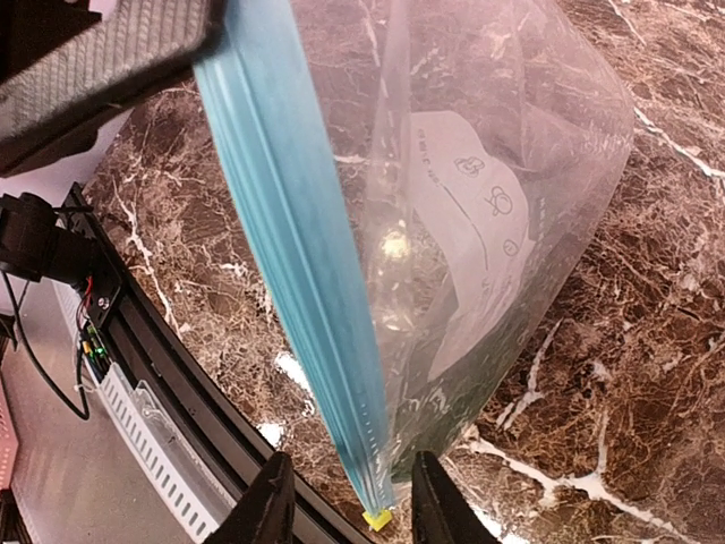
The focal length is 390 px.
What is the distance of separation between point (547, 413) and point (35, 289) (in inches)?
27.64

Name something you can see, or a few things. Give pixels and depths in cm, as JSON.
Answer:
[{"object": "zipper", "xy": [300, 227], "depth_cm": 5.6}]

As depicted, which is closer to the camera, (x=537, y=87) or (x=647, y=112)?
(x=537, y=87)

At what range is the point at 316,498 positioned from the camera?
0.230m

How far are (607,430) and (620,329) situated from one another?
2.29 inches

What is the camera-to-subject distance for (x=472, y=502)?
19.3 cm

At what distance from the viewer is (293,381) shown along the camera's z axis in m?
0.261

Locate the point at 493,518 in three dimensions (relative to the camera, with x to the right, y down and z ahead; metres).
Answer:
(0.082, 0.143, 0.185)

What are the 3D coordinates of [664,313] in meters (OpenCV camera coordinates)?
(0.183, 0.024, 0.176)

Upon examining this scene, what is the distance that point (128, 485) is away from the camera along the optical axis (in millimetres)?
299

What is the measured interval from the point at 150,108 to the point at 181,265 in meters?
0.292

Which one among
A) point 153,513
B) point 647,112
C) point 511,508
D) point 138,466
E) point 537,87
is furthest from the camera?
point 138,466

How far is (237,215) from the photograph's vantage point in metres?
0.327

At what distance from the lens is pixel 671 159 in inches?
7.56

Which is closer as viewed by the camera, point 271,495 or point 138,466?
point 271,495

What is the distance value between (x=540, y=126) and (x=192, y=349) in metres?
0.301

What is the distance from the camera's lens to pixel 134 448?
1.006ft

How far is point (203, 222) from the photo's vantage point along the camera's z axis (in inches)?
13.55
